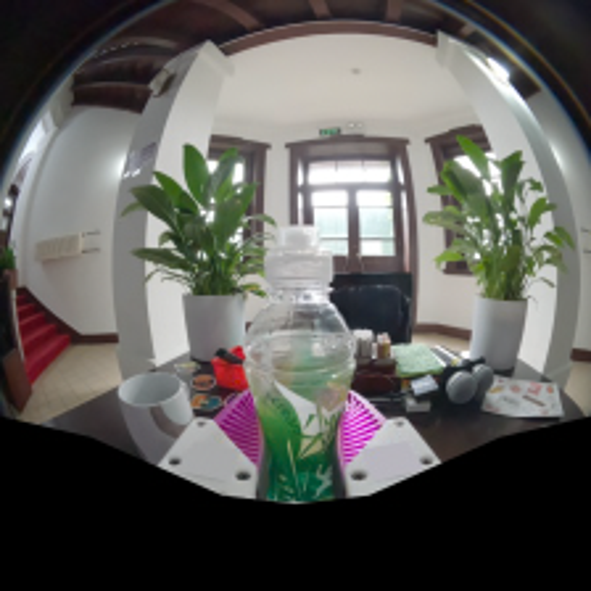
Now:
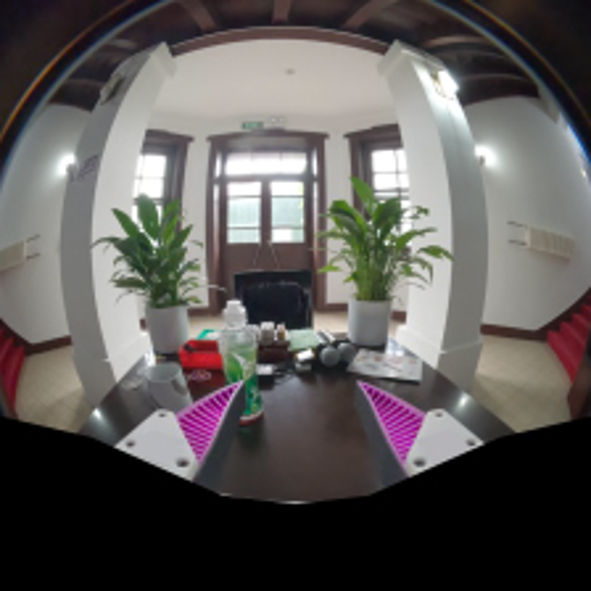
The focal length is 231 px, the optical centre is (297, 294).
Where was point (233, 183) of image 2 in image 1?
[317, 192]
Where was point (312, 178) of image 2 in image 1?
[399, 186]
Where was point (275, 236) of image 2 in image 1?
[365, 248]
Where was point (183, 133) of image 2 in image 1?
[259, 140]
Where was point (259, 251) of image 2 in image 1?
[348, 265]
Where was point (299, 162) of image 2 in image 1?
[384, 170]
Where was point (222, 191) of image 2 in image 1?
[307, 200]
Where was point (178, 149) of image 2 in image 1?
[255, 156]
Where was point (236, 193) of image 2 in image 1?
[321, 204]
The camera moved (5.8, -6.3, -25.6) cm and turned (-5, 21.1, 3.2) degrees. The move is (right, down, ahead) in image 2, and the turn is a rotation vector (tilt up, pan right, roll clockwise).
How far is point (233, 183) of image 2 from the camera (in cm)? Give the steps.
Match in image 1: (317, 192)
Lens distortion: too large to triangulate
Depth by eye ≈ 346.7 cm
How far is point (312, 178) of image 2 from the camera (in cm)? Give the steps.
Match in image 1: (399, 186)
Lens distortion: too large to triangulate
Depth by eye ≈ 346.8 cm
